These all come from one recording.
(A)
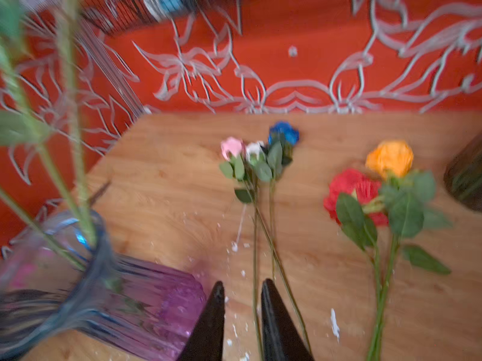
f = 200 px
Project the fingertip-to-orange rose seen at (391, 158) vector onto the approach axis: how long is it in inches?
about 9.5in
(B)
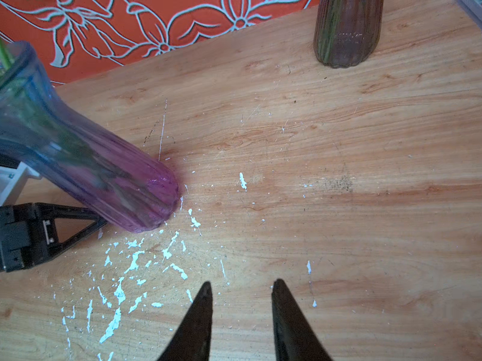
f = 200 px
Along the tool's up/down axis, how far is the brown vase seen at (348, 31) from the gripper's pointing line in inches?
up 5.2in
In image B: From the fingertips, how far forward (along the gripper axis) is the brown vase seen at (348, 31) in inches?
about 12.1in
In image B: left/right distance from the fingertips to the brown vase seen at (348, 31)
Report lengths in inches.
right 6.5in
